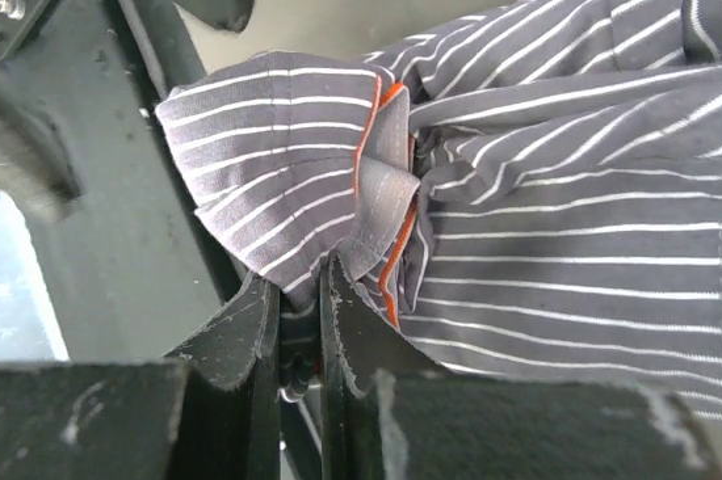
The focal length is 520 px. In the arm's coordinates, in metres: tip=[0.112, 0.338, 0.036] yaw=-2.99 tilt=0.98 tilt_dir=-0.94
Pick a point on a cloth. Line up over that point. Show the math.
Cloth: pixel (565, 247)
Where the gripper would land: (351, 251)
Offset right in the image ≈ 0.066 m
Offset up in the image ≈ 0.010 m
Image right, in the arm's axes = (cos(yaw), sin(yaw)) = (cos(-2.99), sin(-2.99)) = (-0.989, -0.151)
Image up, in the arm's axes = (-sin(yaw), cos(yaw)) = (0.151, -0.989)
Move = offset right × image right + offset up × image up = 0.066 × (-0.989, -0.151) + 0.010 × (0.151, -0.989) = (-0.064, -0.020) m
New position = tip + move = (0.112, 0.338) + (-0.064, -0.020) = (0.048, 0.318) m
Distance to move = √((-0.064)² + (-0.020)²) = 0.067 m
Lined up already (within 0.02 m)? 0.067 ≥ 0.02, so no
